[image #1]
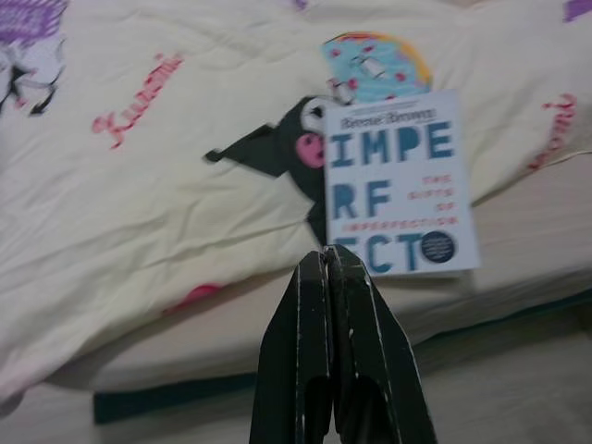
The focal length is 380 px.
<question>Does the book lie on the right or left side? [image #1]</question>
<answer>right</answer>
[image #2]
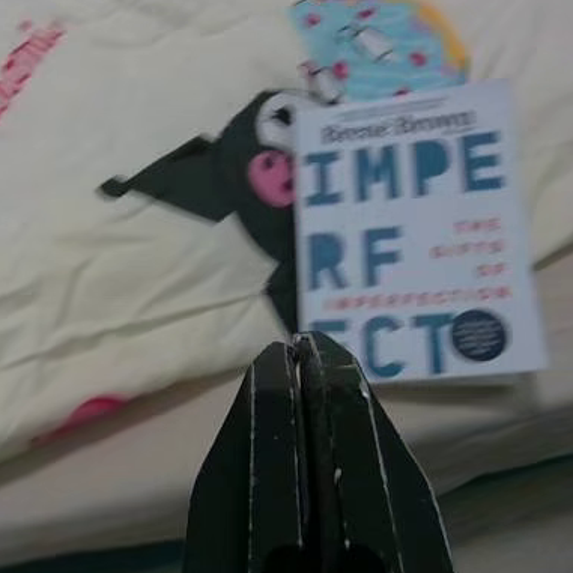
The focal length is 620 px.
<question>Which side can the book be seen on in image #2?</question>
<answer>right</answer>
